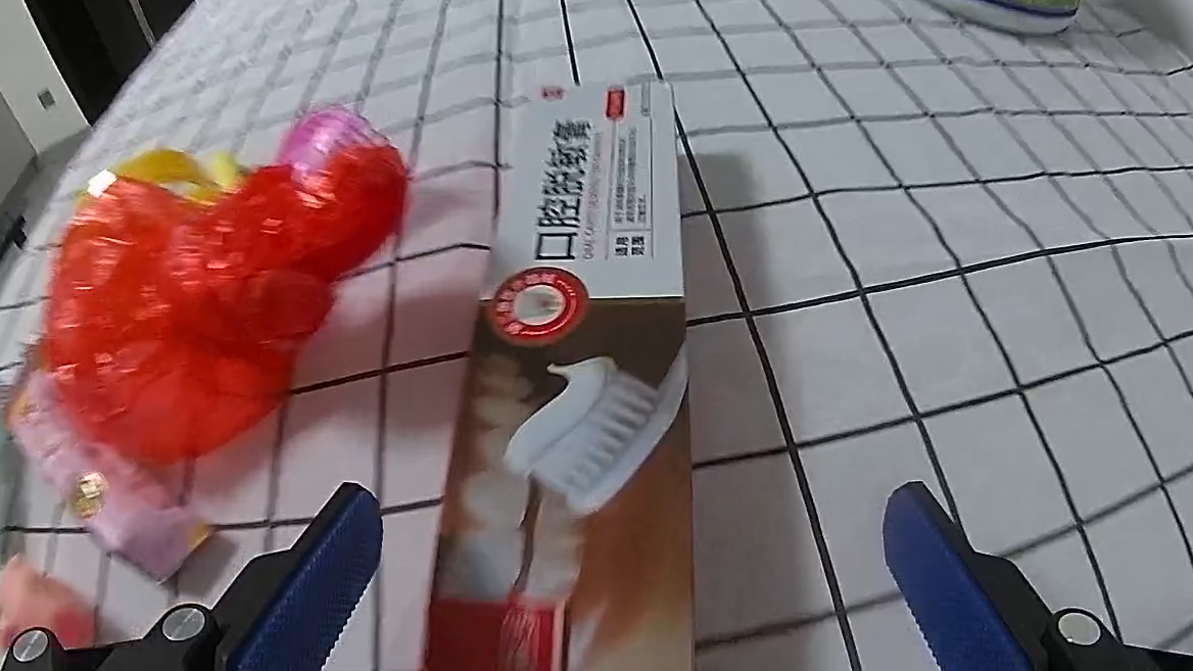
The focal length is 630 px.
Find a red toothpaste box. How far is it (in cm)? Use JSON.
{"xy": [558, 623], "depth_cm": 10.8}
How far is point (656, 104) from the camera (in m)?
0.20
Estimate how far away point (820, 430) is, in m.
0.17
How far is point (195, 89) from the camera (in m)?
0.35
